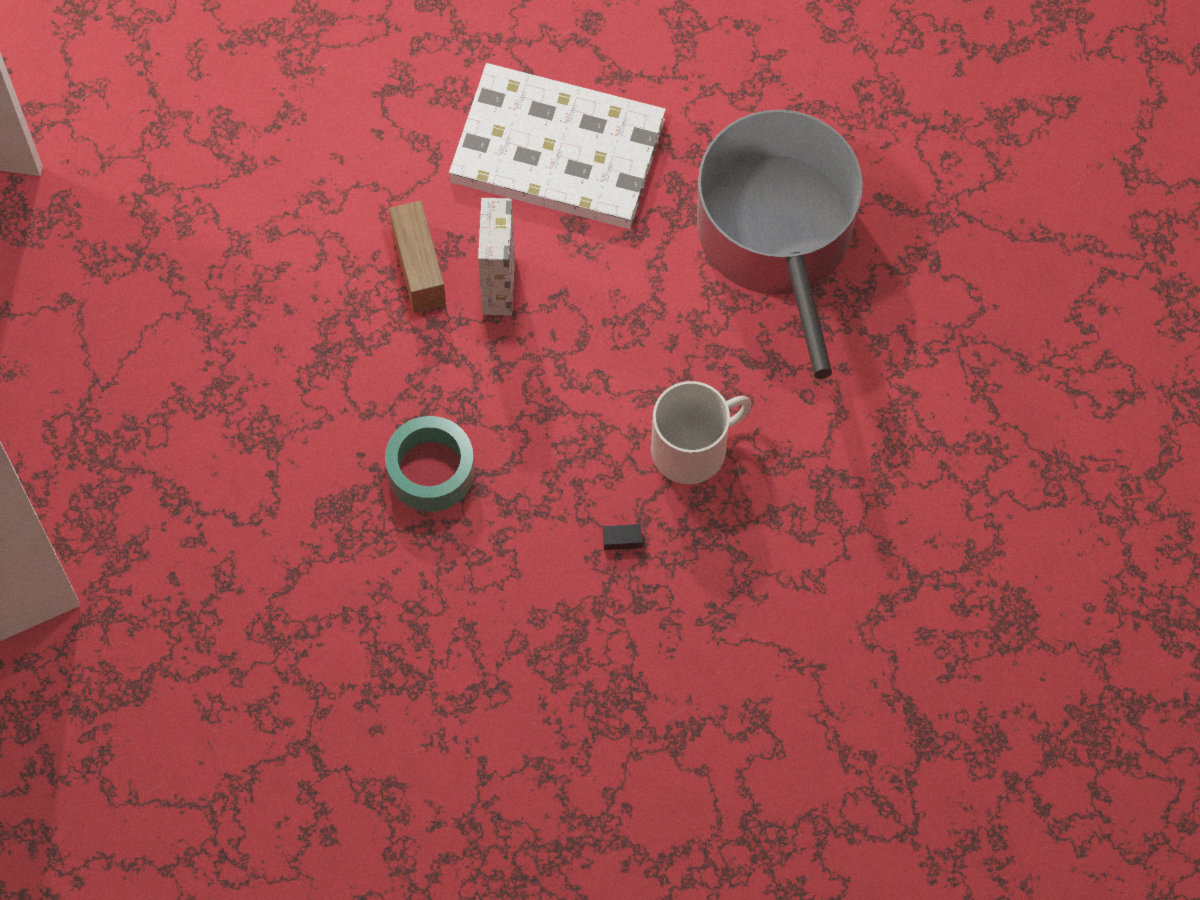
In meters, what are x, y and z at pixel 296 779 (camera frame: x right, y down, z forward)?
(-0.353, 0.383, 3.418)

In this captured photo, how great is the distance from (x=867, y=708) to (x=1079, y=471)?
0.401 metres

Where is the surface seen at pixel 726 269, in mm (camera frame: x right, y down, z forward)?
(156, -223, 3634)

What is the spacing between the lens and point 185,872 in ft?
11.079

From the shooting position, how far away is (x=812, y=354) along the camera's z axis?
11.388ft

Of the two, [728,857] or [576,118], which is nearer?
[728,857]

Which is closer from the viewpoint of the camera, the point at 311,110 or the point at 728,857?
the point at 728,857

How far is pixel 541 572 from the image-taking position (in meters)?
3.514

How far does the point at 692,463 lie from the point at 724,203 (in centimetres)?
38.4

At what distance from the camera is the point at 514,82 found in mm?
3726

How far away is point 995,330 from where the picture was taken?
363.4cm

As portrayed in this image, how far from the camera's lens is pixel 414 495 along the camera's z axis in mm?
3498

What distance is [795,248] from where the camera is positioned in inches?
144.46

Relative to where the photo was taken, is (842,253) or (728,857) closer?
(728,857)

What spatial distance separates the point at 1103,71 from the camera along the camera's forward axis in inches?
148.39

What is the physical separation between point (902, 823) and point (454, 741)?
0.529 m

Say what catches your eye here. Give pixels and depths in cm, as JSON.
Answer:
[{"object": "box", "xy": [496, 256], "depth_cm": 348.8}, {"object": "block", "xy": [417, 256], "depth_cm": 359.7}]

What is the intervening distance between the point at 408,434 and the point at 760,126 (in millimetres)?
586
